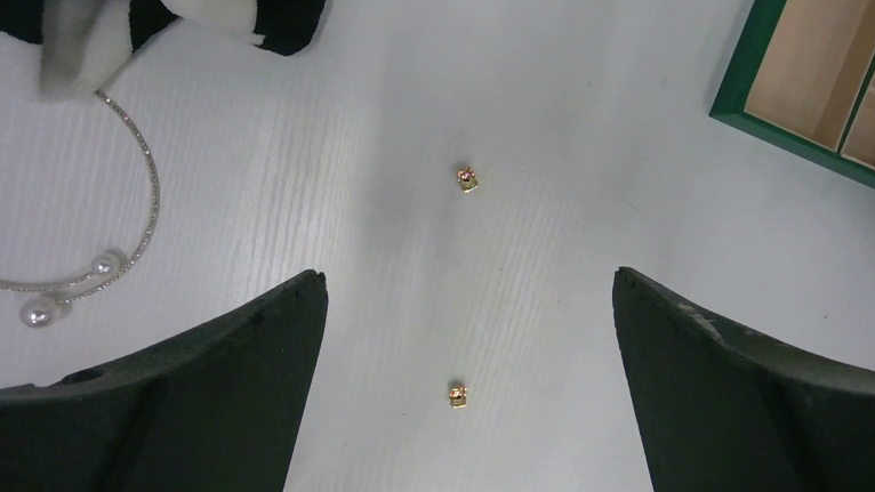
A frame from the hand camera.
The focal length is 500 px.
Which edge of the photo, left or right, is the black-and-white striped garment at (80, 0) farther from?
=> right
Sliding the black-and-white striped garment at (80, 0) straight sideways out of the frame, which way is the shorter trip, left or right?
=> left
